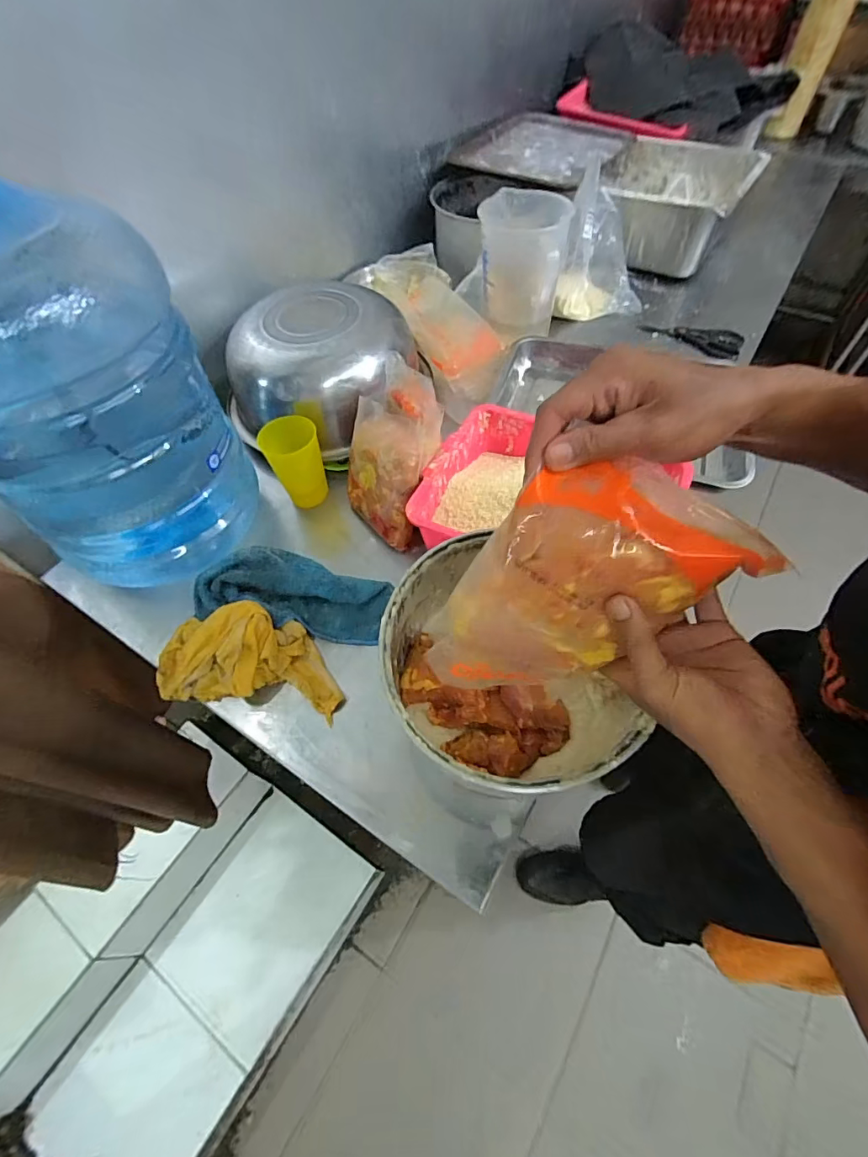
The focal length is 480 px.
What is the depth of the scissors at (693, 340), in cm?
90.5
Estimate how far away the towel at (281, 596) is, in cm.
61.0
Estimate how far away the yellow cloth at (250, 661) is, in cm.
55.0
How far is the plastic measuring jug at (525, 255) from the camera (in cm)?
82.1
